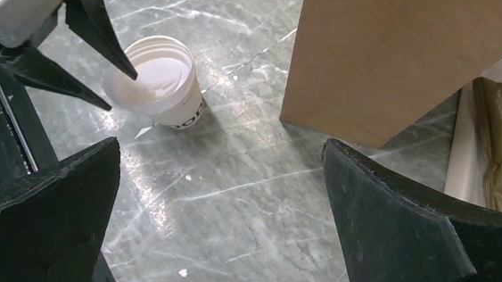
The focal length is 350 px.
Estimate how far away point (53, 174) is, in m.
0.100
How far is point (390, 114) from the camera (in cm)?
30.7
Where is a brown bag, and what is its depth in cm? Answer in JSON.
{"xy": [407, 15], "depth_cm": 18.6}
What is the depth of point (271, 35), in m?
0.482
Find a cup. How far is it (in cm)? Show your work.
Position in the image: (165, 95)
Edges: (144, 115), (176, 39)
Apparent span = sqrt((176 - 144)**2 + (115 - 39)**2) = 82 px
Real span ~ 8.8 cm
Depth = focal length * real span / apparent span = 350 * 8.8 / 82 = 37.6 cm
